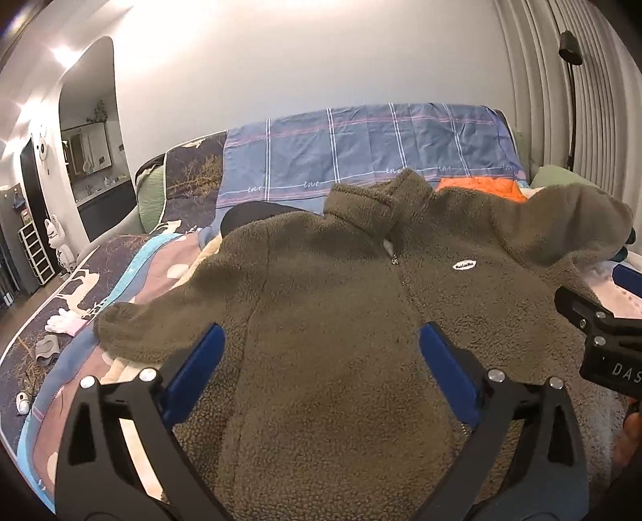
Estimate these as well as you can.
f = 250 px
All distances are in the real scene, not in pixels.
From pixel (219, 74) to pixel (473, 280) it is 1473 millimetres.
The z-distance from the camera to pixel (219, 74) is 1003 millimetres.
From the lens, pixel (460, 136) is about 909 millimetres away.
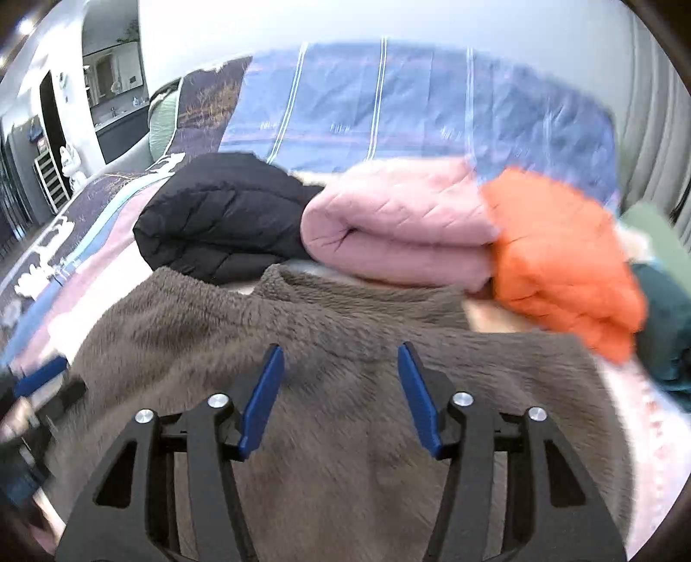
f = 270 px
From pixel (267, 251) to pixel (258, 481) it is 218 millimetres.
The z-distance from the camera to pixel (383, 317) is 186 millimetres.
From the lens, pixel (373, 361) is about 164 millimetres away.
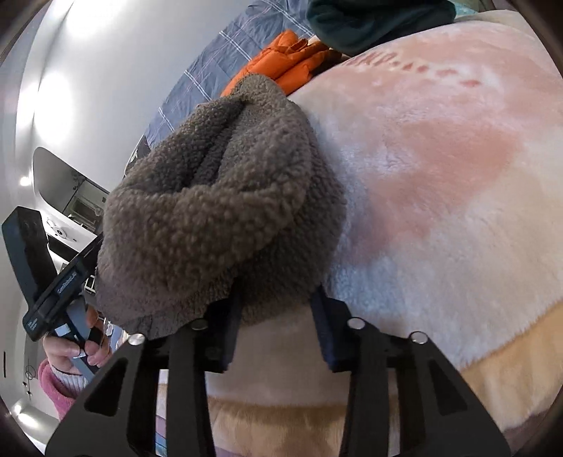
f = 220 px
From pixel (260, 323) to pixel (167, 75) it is 1384 millimetres.
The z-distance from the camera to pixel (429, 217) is 80 millimetres.
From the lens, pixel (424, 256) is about 75 millimetres away.
